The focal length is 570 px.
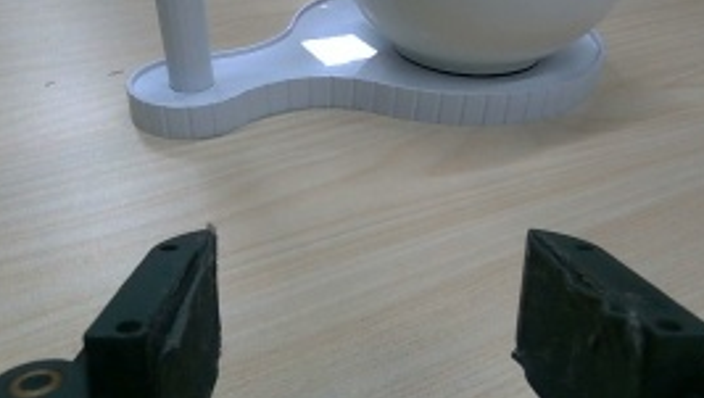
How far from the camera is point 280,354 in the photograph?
152 millimetres

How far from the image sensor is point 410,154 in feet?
0.79

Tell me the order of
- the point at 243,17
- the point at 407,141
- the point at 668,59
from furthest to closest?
1. the point at 243,17
2. the point at 668,59
3. the point at 407,141

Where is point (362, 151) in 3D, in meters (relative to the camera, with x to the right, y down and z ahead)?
(0.004, -0.020, 0.241)

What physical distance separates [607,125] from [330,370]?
0.19m

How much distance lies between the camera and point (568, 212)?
0.699 ft

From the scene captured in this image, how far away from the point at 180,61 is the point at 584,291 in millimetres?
209

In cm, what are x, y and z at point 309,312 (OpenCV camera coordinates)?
(-1.2, 3.3, 16.6)

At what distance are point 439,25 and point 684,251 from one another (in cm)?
12.7

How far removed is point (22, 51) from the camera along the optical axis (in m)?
0.32

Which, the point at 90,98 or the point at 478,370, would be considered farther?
the point at 90,98

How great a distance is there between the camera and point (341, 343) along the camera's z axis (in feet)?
0.52

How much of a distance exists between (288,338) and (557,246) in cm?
8.6

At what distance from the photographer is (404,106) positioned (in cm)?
26.6

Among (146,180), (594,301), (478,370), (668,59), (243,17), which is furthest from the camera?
(243,17)

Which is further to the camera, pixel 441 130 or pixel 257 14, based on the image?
pixel 257 14

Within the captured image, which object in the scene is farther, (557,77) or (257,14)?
(257,14)

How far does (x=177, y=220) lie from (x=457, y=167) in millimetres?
112

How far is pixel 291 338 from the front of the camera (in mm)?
157

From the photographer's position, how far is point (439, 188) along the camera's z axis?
8.74 inches

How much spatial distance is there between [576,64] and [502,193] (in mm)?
109

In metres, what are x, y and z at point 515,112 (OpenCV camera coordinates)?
(0.074, -0.039, 0.267)

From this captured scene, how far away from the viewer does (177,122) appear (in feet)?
0.79
